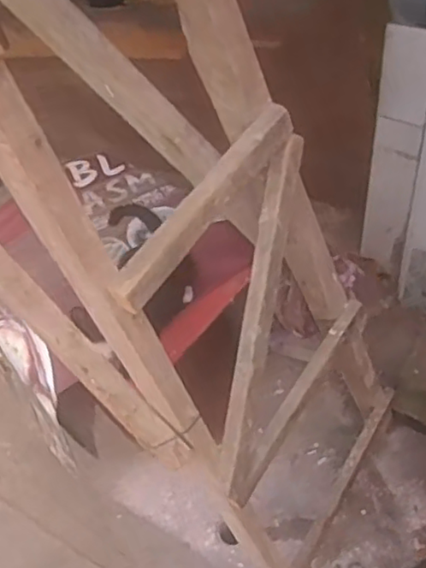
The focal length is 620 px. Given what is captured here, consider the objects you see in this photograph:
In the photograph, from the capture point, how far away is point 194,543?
157.1 cm

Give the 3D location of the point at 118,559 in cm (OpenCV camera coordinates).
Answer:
(-22.6, 68.5, 156.3)

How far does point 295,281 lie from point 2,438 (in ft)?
3.573

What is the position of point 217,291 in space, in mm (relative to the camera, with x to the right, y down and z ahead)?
(16, 17, 1218)

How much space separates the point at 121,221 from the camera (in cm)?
135.5

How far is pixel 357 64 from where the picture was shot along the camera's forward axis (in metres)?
1.506

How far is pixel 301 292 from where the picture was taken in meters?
1.184

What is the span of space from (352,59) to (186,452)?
1.044m

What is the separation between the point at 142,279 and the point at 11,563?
1208 mm

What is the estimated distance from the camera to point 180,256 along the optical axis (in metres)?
0.758

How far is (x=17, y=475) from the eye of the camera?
1.761m

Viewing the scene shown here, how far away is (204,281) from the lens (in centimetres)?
122.0

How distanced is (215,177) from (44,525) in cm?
122.3

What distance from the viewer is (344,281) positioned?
124.7cm

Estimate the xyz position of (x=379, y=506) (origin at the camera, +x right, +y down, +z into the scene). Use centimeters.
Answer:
(42.1, 56.5, 149.3)

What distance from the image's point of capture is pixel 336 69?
154.5 cm

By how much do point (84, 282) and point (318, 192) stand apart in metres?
1.278

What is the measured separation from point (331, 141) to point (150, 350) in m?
1.140
